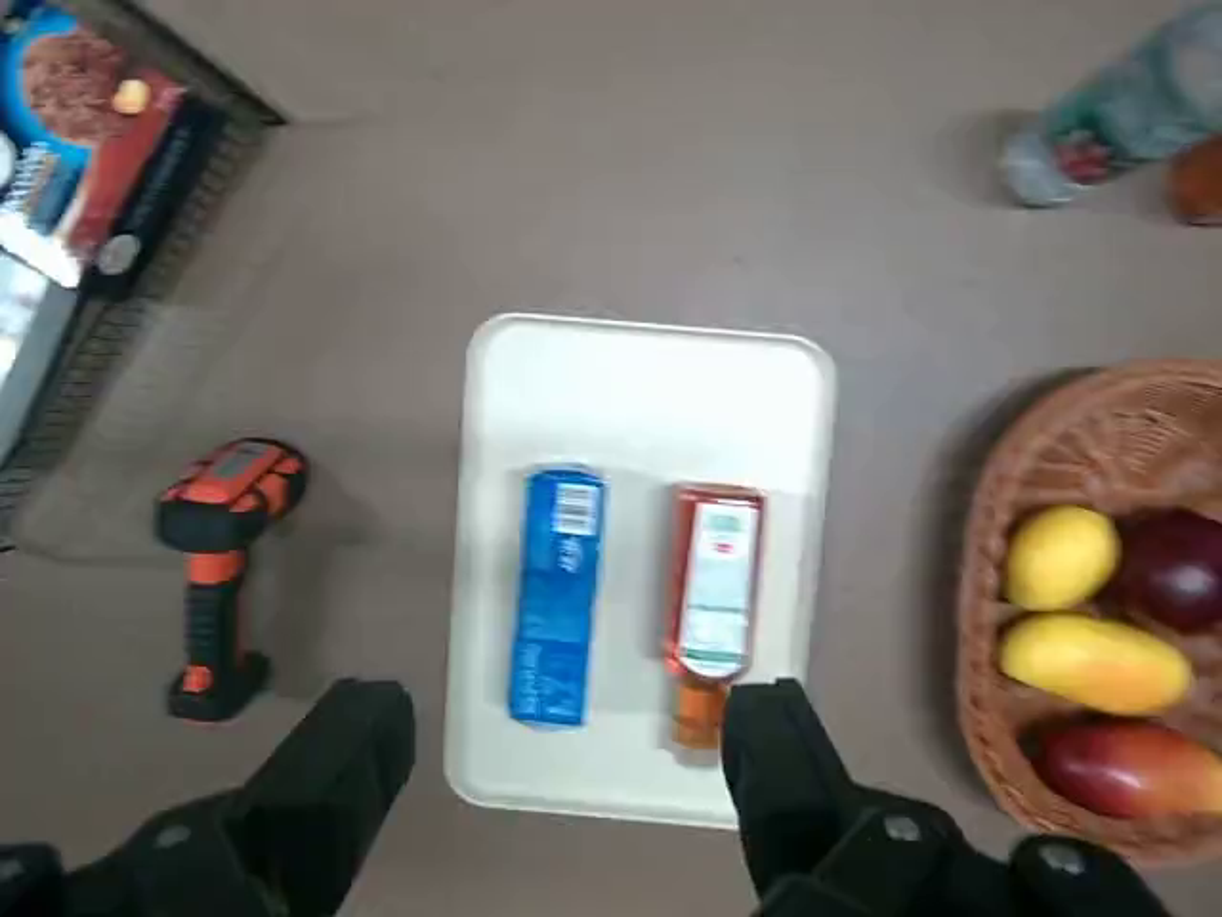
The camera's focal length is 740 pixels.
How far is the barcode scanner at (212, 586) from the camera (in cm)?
49.6
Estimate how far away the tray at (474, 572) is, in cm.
56.5
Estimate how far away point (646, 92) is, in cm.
51.8
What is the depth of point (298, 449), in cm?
55.4
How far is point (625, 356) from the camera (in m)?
0.536
